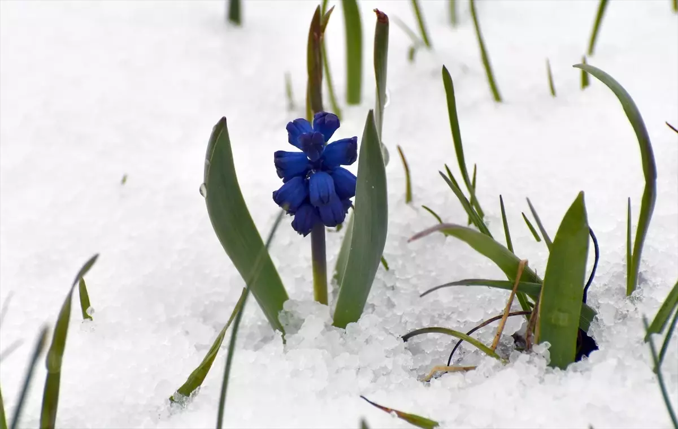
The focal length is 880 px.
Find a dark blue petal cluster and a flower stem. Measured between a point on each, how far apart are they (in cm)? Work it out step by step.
Dark blue petal cluster: at (315, 173), depth ≈ 18.0 cm
Flower stem: at (319, 263), depth ≈ 20.0 cm
Gap across the image ≈ 2.0 cm
Depth gap = 20.0 − 18.0 = 2.0 cm
Distance = √(gap across the image² + depth gap²) = √(2.0² + 2.0²) = 2.8 cm
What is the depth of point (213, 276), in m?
0.222
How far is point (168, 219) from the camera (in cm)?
23.8
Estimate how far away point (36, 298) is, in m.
0.213
